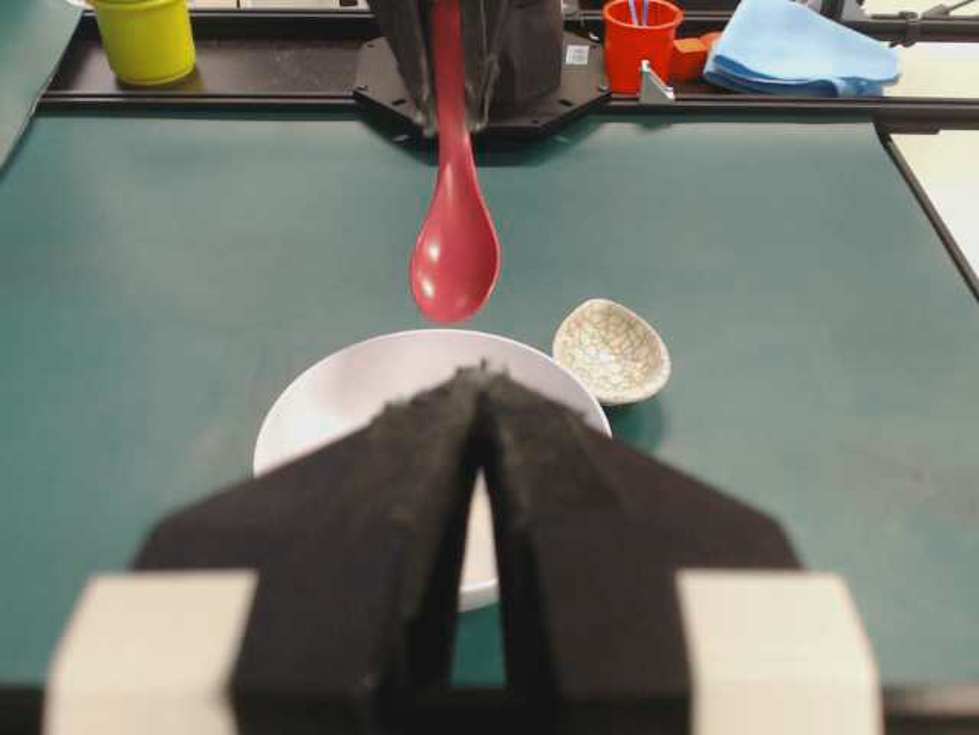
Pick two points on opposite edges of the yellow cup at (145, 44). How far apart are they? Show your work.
Actual span ~ 7.1 cm
Opposite edges: (103, 44), (195, 44)
Apparent span = 195 - 103 = 92 px
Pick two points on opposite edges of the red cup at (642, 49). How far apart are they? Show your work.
Actual span ~ 5.4 cm
Opposite edges: (604, 49), (673, 49)
Apparent span = 673 - 604 = 69 px
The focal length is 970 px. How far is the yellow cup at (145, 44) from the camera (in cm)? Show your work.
Distance from the camera = focal length * actual span / apparent span = 970 * 7.1 / 92 = 74.9 cm
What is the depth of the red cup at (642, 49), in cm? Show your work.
Distance from the camera = focal length * actual span / apparent span = 970 * 5.4 / 69 = 75.9 cm
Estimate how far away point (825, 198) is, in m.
0.654
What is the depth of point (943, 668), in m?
0.387
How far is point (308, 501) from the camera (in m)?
0.071
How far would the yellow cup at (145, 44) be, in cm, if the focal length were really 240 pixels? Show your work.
Distance from the camera = focal length * actual span / apparent span = 240 * 7.1 / 92 = 18.5 cm
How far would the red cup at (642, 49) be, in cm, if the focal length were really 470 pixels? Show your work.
Distance from the camera = focal length * actual span / apparent span = 470 * 5.4 / 69 = 36.8 cm
